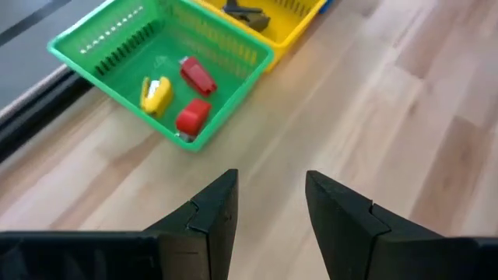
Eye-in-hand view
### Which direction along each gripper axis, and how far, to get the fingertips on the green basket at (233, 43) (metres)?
left: 0.027 metres, up: 0.062 metres, forward: 0.154 metres

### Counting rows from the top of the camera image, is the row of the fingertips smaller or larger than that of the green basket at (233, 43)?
larger

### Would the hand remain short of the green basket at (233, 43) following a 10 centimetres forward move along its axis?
yes

